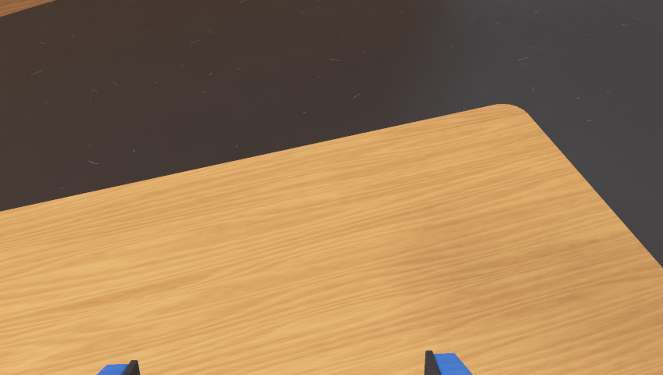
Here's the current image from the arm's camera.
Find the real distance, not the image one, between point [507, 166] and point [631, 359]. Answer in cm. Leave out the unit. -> 13.6
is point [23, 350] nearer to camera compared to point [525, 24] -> yes
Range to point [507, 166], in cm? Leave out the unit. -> 30.7
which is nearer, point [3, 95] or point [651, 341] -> point [651, 341]
